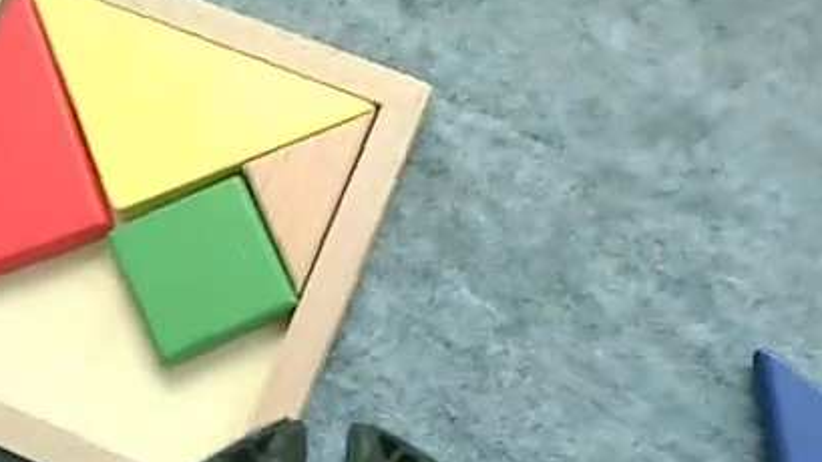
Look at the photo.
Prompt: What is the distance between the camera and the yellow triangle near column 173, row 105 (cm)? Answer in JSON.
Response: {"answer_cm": 22.1}

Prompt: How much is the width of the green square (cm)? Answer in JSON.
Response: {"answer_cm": 3.5}

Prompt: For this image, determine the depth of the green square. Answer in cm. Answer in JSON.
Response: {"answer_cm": 21.3}

